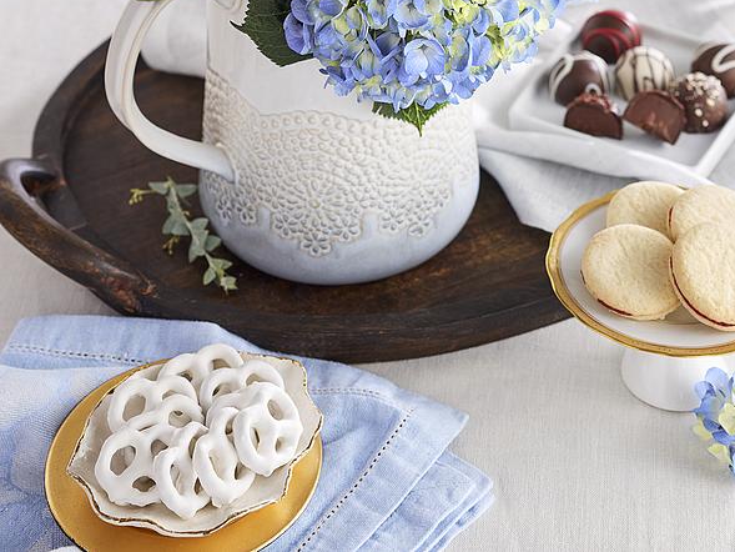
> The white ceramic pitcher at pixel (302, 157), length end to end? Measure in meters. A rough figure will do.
~0.22 metres
